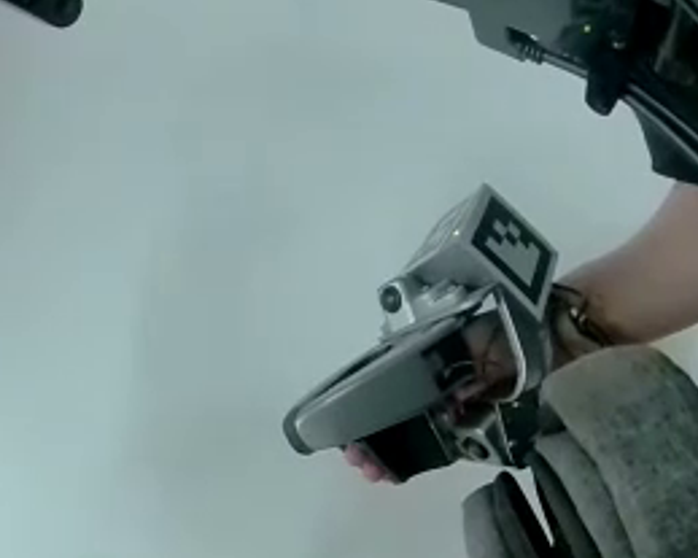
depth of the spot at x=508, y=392 24.5cm
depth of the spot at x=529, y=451 24.8cm
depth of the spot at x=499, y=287 25.0cm
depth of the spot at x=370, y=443 25.7cm
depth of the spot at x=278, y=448 52.5cm
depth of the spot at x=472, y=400 24.7cm
